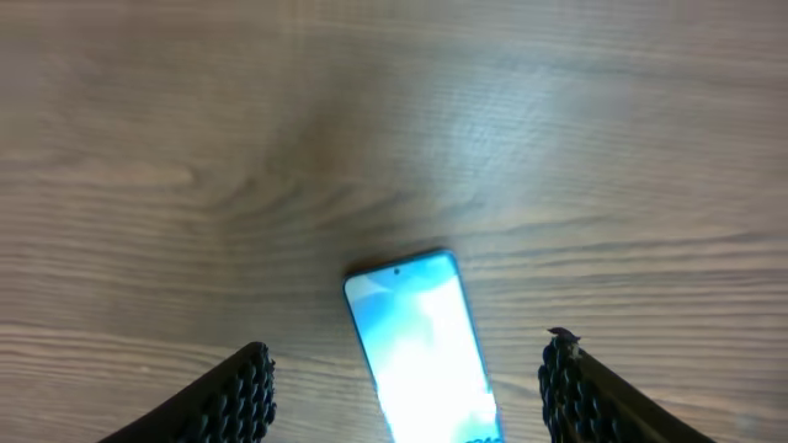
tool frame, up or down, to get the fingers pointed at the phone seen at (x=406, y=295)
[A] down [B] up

[A]

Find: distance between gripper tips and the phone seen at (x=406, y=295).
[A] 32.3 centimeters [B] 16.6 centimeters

[B]

